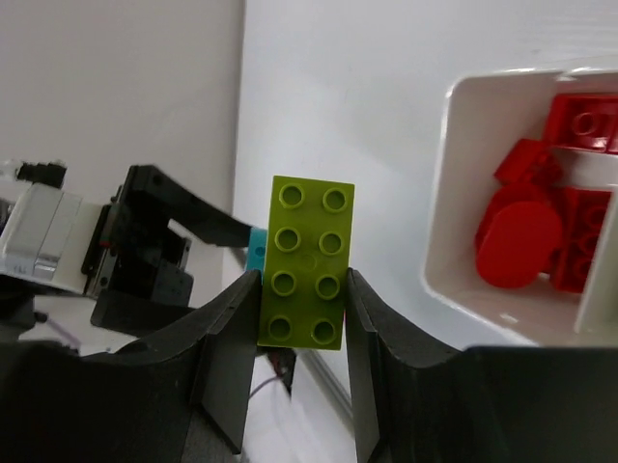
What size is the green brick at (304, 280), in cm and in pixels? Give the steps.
Actual span ~ 6.4 cm
Opposite edges: (298, 347), (314, 180)
Span in pixels = sqrt((314 - 298)**2 + (347 - 180)**2) = 168 px
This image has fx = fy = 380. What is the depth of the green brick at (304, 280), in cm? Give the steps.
Depth = focal length * actual span / span in pixels = 380 * 6.4 / 168 = 14.5 cm
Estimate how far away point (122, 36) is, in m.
0.648
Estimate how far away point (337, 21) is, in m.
0.462
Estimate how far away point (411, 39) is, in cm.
36.4
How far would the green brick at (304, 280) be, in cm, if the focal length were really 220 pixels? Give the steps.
Depth = focal length * actual span / span in pixels = 220 * 6.4 / 168 = 8.4 cm
